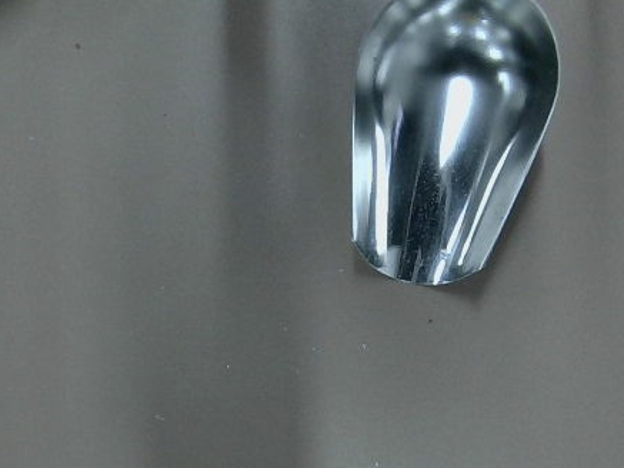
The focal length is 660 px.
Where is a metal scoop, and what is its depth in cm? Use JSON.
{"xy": [457, 73], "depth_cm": 32.9}
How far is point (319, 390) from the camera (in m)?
0.359
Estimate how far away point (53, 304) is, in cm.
37.1
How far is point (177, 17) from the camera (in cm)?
37.1
